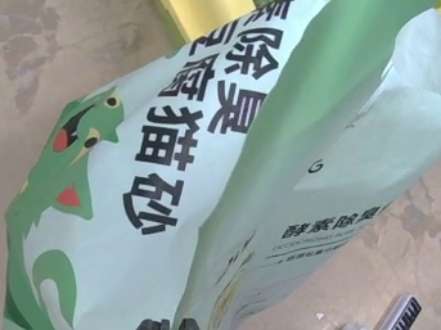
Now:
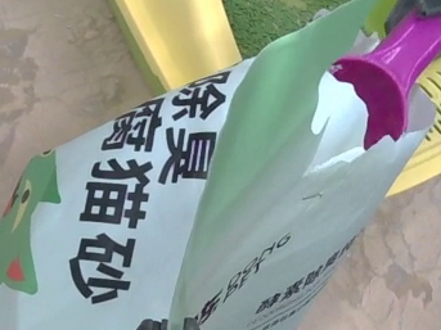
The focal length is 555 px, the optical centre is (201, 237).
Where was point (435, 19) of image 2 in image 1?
moved
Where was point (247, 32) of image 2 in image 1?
out of view
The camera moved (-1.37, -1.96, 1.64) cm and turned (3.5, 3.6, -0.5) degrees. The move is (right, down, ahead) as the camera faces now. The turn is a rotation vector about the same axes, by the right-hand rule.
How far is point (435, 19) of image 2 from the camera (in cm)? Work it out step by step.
In image 1: it moved, so can't triangulate
Estimated depth ≈ 24.2 cm
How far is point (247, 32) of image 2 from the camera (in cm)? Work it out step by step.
In image 1: out of view, so can't triangulate
Estimated depth ≈ 47.5 cm
